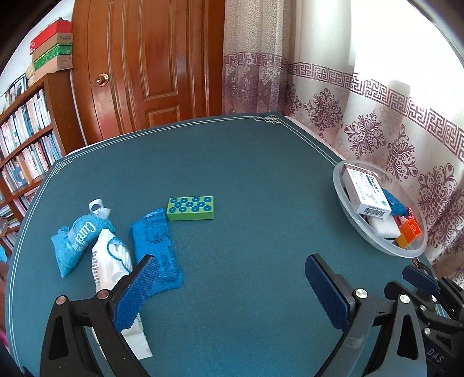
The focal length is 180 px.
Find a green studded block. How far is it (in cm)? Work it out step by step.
Pixel: (182, 207)
Edge pixels: (166, 209), (213, 207)
Apparent size = √((213 − 166)² + (209 − 207)²) = 47 px
Physical size ≈ 6.2 cm
Depth = focal length × physical size / apparent size = 180 × 6.2 / 47 = 23.7 cm
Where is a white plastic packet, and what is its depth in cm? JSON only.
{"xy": [112, 262], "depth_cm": 13.1}
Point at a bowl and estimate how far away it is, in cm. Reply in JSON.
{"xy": [385, 182], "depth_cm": 28.7}
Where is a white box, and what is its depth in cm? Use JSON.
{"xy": [368, 199], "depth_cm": 19.3}
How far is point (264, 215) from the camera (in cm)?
23.7
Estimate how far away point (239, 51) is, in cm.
43.2
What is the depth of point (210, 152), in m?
0.34
